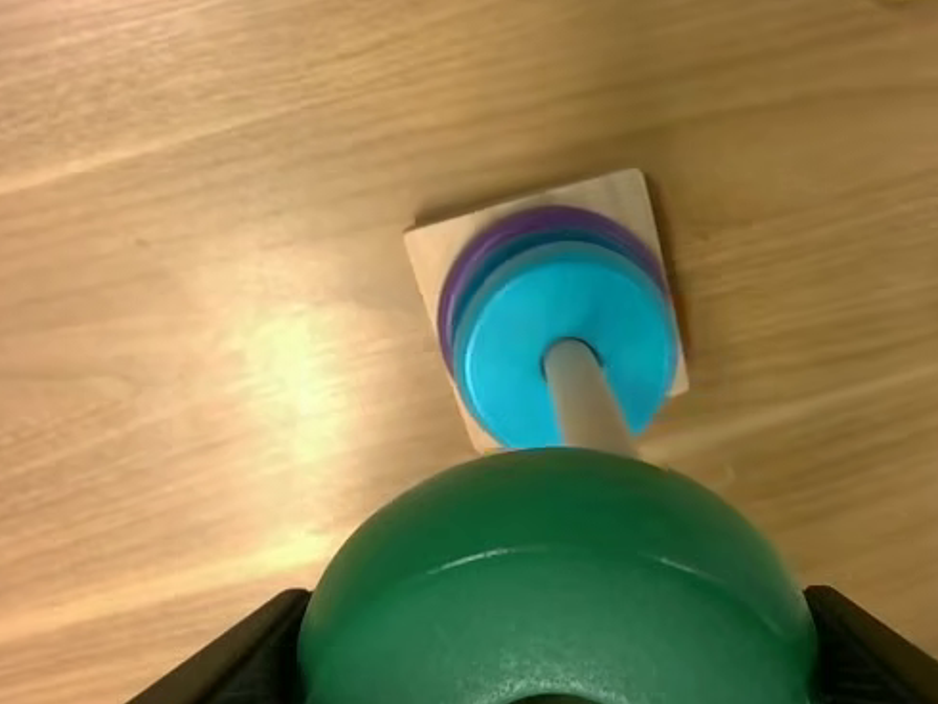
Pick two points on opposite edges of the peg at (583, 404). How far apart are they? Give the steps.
Real size ≈ 1.3 cm
Endpoints: (557, 415), (611, 393)
Size in the image = √((611 − 557)² + (415 − 393)²) = 58 px
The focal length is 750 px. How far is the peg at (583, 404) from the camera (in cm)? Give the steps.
Depth = focal length × real size / size in the image = 750 × 1.3 / 58 = 16.8 cm
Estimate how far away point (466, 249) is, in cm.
24.2
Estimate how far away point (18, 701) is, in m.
0.319
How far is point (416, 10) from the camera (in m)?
0.245
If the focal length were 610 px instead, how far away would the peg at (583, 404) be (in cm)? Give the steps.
Depth = focal length × real size / size in the image = 610 × 1.3 / 58 = 13.7 cm
